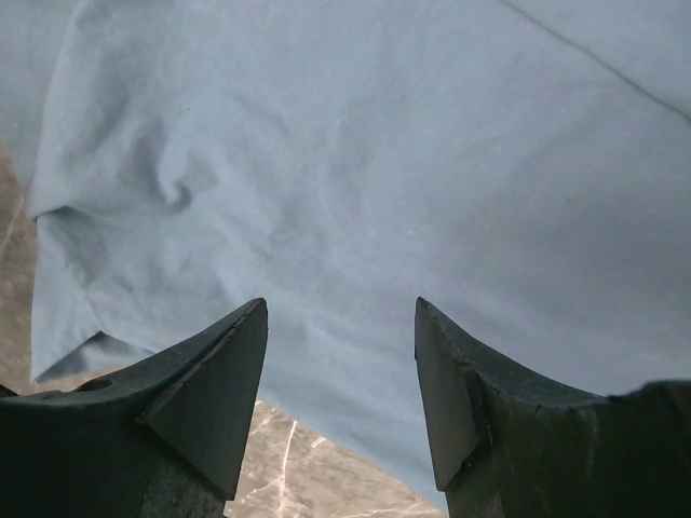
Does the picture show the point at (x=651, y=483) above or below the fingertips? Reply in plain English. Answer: In the picture, the point at (x=651, y=483) is below the fingertips.
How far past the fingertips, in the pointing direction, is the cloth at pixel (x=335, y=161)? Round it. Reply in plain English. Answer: The approach-axis offset between the TCP and the cloth at pixel (x=335, y=161) is 5 inches.
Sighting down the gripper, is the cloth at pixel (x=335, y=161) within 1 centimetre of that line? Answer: no
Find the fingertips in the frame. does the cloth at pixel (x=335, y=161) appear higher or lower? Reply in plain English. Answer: In the frame, the cloth at pixel (x=335, y=161) appears higher than the fingertips.
